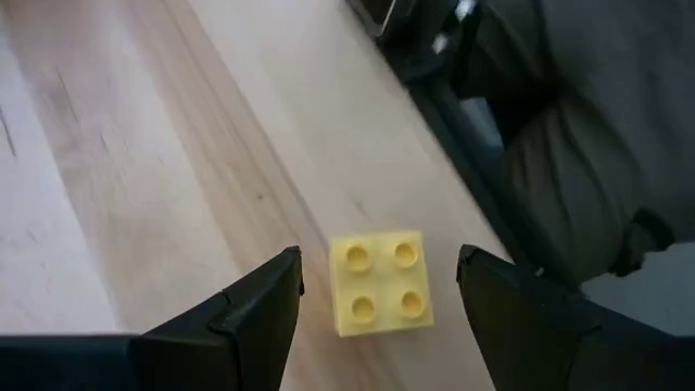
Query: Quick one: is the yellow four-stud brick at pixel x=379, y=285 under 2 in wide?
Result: yes
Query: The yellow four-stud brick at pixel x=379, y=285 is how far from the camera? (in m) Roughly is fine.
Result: 0.12
